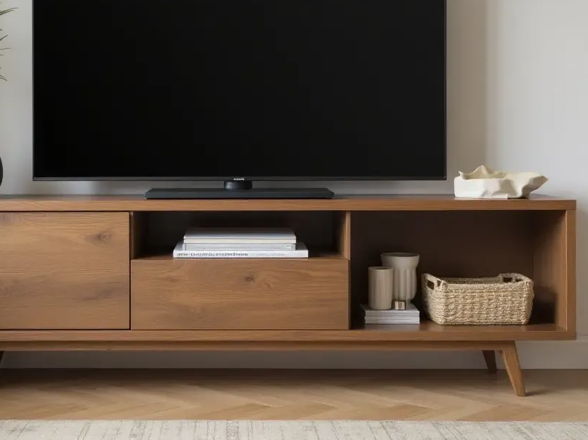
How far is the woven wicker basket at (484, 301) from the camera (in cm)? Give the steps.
Opposite edges: (422, 299), (533, 299)
True size ≈ 36.0 cm
Size in pixels = 533 - 422 = 111 px
Focal length ≈ 780 px
Depth = focal length × true size / size in pixels = 780 × 36.0 / 111 = 253.0 cm
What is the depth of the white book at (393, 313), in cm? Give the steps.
Opposite edges: (363, 314), (419, 312)
True size ≈ 18.6 cm
Size in pixels = √((419 - 363)² + (314 - 312)²) = 56 px
Depth = focal length × true size / size in pixels = 780 × 18.6 / 56 = 259.1 cm
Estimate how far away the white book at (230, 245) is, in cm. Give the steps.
Opposite edges: (182, 246), (295, 245)
True size ≈ 36.3 cm
Size in pixels = √((295 - 182)² + (246 - 245)²) = 113 px
Depth = focal length × true size / size in pixels = 780 × 36.3 / 113 = 250.6 cm
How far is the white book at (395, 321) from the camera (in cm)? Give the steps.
Opposite edges: (364, 320), (420, 320)
True size ≈ 18.5 cm
Size in pixels = 420 - 364 = 56 px
Depth = focal length × true size / size in pixels = 780 × 18.5 / 56 = 257.7 cm
